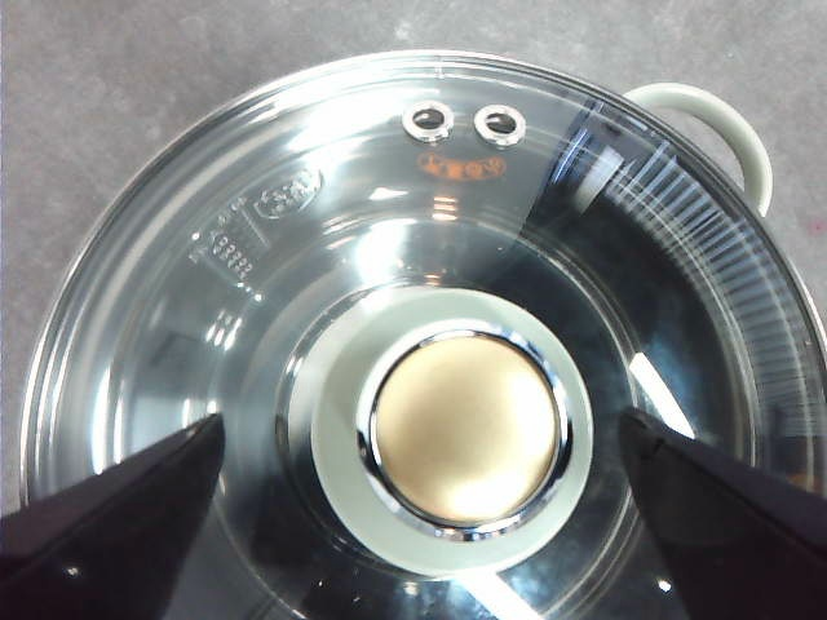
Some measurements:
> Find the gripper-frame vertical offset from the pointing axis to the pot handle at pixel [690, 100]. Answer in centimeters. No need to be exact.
up 7cm
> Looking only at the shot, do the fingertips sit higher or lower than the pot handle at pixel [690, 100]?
lower
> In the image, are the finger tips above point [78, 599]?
yes
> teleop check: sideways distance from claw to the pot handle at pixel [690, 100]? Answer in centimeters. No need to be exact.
right 10cm
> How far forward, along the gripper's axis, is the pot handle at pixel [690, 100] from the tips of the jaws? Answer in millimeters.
123mm
